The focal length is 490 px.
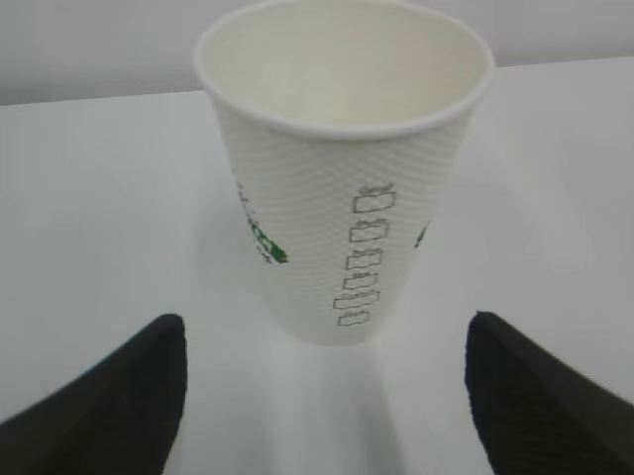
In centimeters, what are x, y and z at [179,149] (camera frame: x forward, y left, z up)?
(30.2, 8.5, 4.4)

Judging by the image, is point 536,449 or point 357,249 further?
point 357,249

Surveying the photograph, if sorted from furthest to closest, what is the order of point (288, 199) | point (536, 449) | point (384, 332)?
point (384, 332) > point (288, 199) > point (536, 449)

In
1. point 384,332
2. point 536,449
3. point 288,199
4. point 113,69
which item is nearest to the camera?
point 536,449

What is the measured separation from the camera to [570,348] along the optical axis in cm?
20.4

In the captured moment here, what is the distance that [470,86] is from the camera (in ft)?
0.467

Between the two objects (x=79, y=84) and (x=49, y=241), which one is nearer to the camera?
(x=49, y=241)

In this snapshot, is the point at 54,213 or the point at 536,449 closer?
the point at 536,449

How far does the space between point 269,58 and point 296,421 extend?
0.132 meters

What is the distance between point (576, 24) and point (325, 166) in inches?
14.98

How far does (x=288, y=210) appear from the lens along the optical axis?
0.141 m

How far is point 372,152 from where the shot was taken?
0.390 ft

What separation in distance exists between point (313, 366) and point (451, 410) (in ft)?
0.179

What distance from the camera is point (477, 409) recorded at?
104 millimetres

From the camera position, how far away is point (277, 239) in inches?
6.20

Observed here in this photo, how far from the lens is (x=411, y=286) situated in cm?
22.7

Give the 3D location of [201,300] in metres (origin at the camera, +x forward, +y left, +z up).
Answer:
(0.219, 0.052, -0.035)

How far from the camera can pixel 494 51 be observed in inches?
16.07

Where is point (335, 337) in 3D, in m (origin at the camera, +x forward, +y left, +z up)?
(0.198, -0.007, -0.047)

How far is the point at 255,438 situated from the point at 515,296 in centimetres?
13.0

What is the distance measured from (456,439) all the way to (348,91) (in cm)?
13.6

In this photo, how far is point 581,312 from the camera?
0.217m

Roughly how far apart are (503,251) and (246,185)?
151 millimetres
